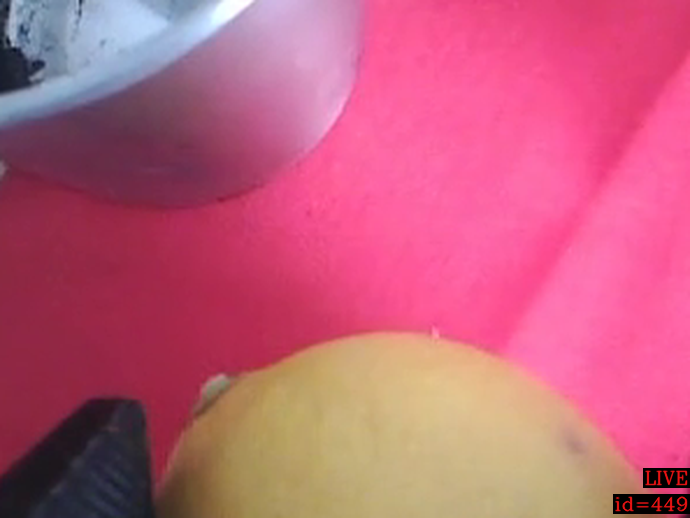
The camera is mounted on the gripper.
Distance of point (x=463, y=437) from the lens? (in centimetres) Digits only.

10.9

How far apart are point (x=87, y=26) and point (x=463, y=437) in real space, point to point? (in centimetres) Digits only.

10.1

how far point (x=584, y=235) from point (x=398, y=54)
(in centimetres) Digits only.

3.8

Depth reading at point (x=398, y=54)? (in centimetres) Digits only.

16.8

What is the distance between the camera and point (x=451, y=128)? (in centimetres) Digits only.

16.6

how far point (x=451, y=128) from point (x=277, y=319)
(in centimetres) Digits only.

3.7

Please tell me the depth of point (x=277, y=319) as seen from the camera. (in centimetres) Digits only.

16.3

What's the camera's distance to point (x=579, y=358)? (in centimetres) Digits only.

15.9

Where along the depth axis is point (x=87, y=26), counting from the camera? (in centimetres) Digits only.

17.9

